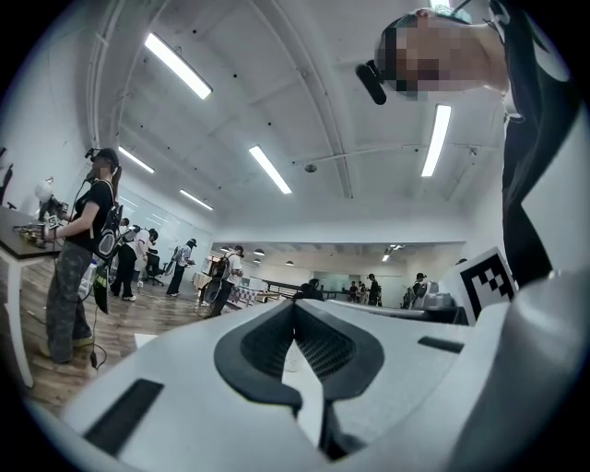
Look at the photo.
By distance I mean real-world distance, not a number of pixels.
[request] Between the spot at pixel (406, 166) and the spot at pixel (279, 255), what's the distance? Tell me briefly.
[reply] Around 4.87 m, point to point.
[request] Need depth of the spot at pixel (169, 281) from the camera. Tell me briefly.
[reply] 3.56 m from the camera.
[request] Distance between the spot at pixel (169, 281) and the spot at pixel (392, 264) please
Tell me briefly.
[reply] Around 7.99 m.
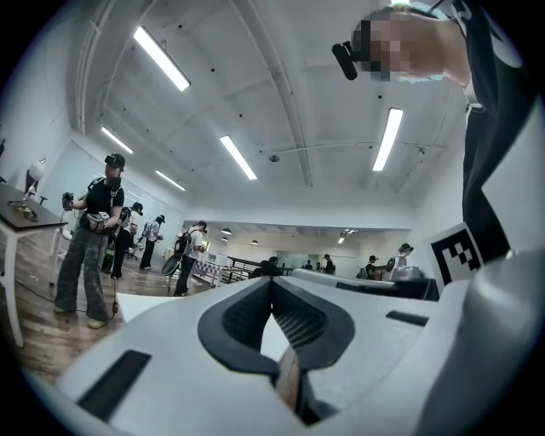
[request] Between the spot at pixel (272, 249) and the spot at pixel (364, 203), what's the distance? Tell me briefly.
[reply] Around 3.61 m, point to point.
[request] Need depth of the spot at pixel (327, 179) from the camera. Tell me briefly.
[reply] 3.32 m from the camera.
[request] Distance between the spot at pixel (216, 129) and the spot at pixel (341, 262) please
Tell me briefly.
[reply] Around 5.99 m.
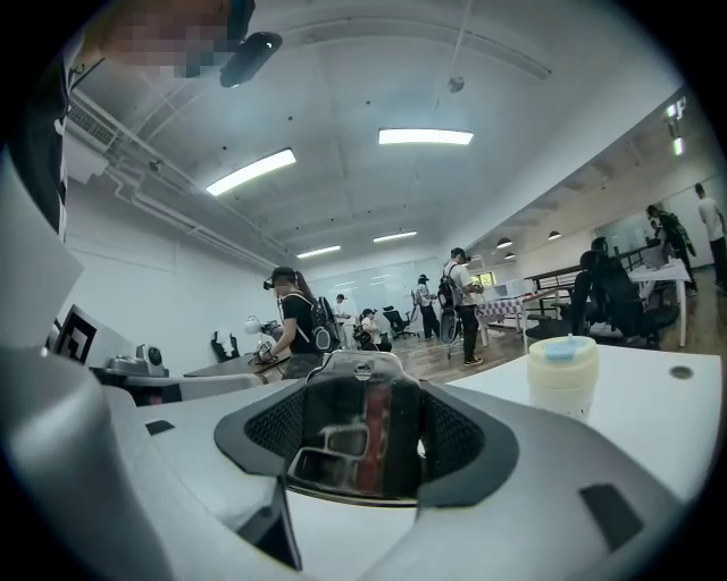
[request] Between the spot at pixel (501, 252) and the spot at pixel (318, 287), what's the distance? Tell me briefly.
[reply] Around 6.53 m, point to point.
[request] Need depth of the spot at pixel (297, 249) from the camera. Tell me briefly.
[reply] 5.09 m from the camera.
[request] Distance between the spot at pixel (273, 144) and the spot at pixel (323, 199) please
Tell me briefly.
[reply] Around 1.63 m.
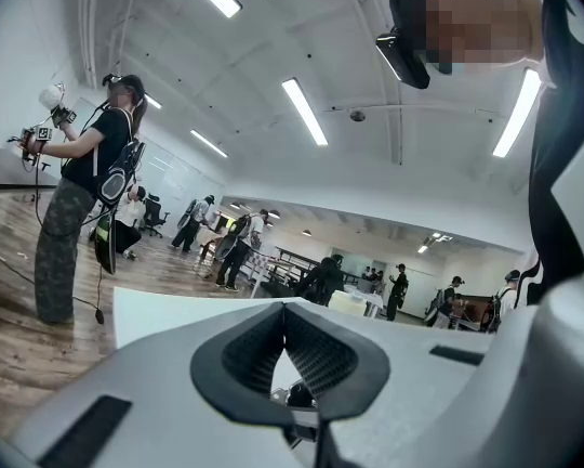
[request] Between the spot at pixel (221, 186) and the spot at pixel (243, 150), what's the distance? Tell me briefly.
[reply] Around 1.52 m, point to point.
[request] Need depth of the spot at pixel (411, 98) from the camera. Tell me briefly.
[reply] 1.54 m from the camera.
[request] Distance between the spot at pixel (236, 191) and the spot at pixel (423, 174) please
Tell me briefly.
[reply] Around 5.12 m.
